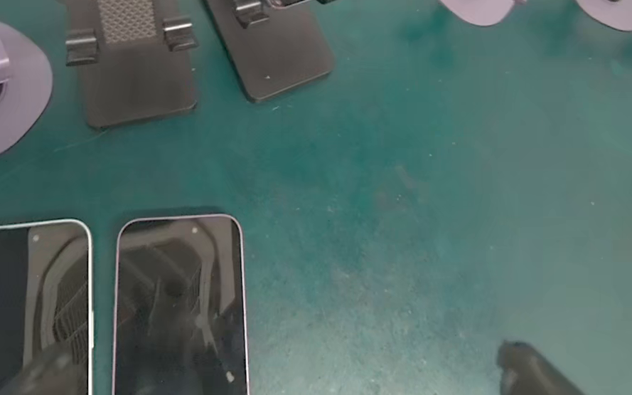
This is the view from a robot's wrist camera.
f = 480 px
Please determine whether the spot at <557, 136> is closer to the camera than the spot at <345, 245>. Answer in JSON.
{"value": false}
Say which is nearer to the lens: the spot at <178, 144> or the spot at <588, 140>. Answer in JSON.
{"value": "spot at <178, 144>"}
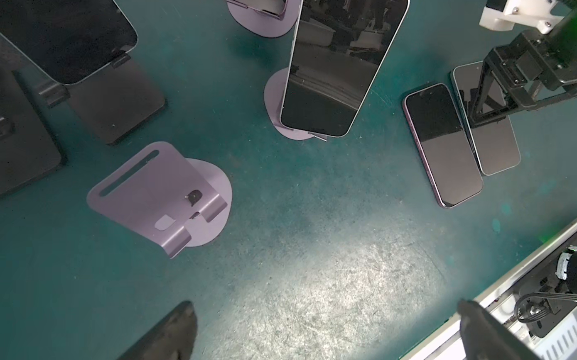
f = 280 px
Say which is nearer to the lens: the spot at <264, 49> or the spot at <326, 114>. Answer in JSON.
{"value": "spot at <326, 114>"}
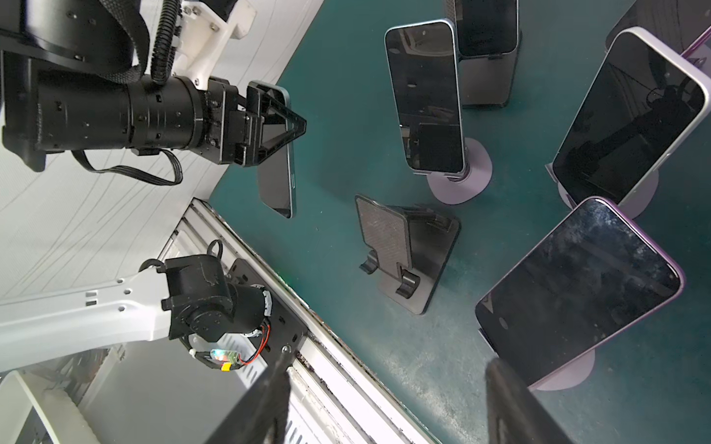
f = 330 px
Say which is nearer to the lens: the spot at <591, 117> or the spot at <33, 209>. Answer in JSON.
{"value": "spot at <591, 117>"}
